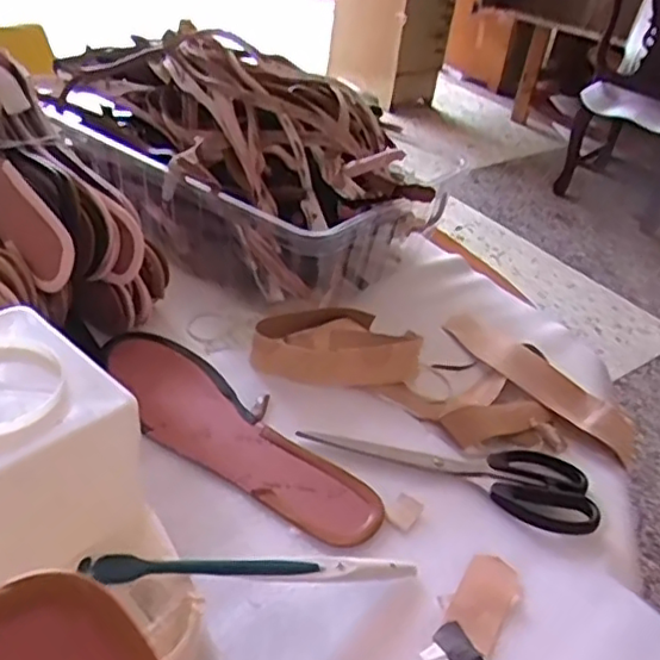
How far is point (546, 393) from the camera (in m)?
0.561
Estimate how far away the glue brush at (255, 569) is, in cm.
36.4
